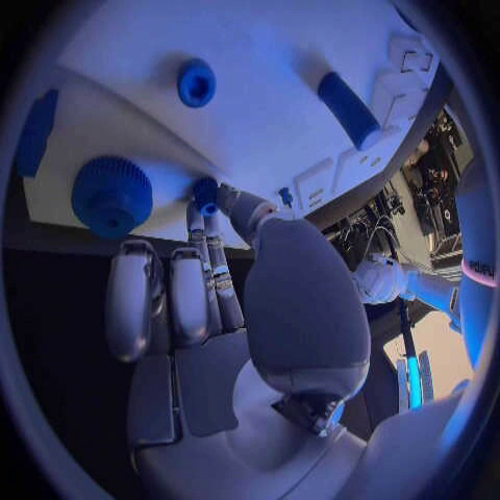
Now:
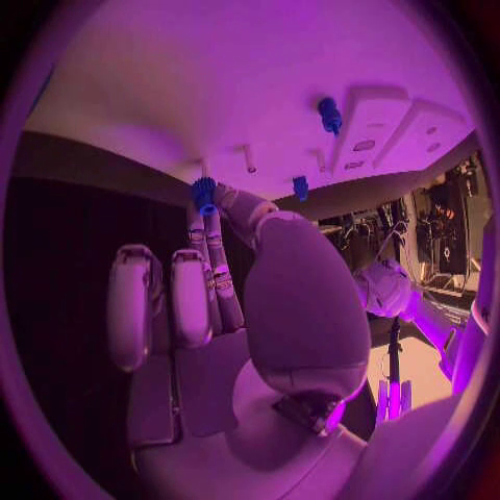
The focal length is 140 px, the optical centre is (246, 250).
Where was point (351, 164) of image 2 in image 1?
[313, 202]
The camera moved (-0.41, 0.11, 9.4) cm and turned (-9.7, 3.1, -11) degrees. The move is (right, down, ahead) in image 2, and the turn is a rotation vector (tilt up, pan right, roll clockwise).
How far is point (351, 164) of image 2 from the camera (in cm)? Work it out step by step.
Match in image 1: (313, 202)
Lens distortion: too large to triangulate
Depth by eye: about 13.0 cm
